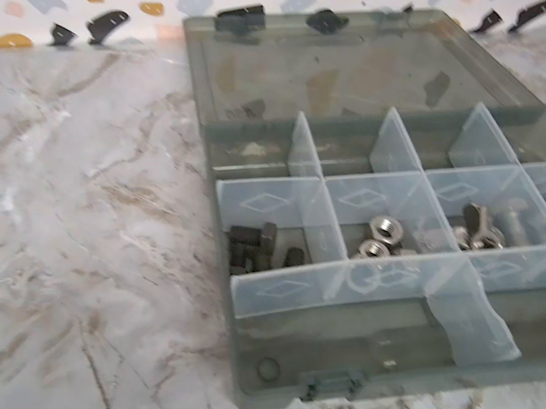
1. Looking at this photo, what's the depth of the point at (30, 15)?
Roughly 444 mm from the viewpoint.
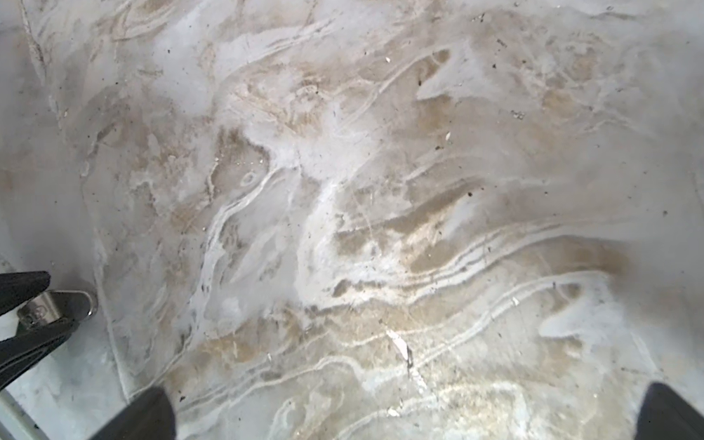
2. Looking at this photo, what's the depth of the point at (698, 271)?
Roughly 142 mm from the viewpoint.
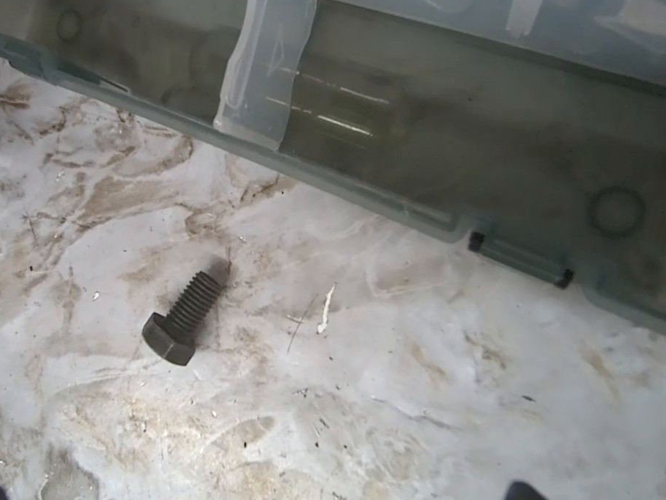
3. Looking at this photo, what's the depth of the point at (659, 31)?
Roughly 138 mm from the viewpoint.
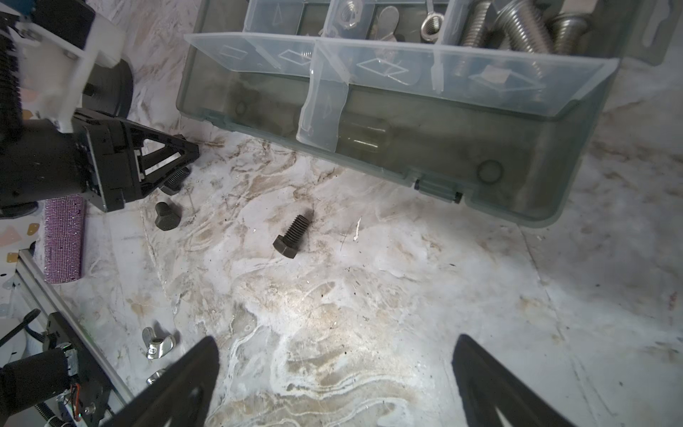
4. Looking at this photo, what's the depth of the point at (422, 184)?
Roughly 136 mm from the viewpoint.
